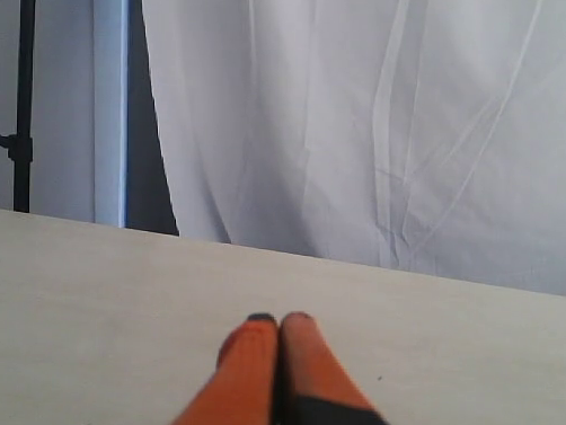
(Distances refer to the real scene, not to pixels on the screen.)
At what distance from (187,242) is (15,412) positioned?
1.027 feet

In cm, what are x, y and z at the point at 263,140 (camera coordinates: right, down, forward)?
(-2.9, -10.4, 79.8)

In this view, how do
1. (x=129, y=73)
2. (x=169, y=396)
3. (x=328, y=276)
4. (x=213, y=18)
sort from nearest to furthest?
(x=169, y=396) < (x=328, y=276) < (x=213, y=18) < (x=129, y=73)

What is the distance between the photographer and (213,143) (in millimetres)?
820

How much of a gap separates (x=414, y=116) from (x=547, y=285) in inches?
12.56

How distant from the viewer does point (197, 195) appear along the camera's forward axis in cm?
84.9

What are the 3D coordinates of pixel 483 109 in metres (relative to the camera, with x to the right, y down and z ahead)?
(0.268, -0.138, 0.750)

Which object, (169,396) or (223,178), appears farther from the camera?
(223,178)

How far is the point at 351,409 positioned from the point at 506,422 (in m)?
0.431

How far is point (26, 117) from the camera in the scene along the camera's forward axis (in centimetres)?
76.5

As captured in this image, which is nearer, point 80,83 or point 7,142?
point 7,142

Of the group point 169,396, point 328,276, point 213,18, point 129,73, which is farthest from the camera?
point 129,73

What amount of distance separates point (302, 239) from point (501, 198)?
28.9cm

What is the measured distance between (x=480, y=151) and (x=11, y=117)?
70.2 cm

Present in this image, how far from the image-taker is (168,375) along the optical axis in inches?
17.69

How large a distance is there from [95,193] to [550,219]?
72.1 cm

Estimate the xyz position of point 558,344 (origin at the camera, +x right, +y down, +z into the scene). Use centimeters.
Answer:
(27.9, 13.3, 57.3)

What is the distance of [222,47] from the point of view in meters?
0.760

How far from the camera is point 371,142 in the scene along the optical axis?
786mm

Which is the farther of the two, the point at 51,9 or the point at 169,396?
the point at 51,9

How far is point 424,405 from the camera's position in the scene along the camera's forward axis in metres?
0.458

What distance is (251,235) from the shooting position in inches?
34.20

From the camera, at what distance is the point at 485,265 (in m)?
0.826
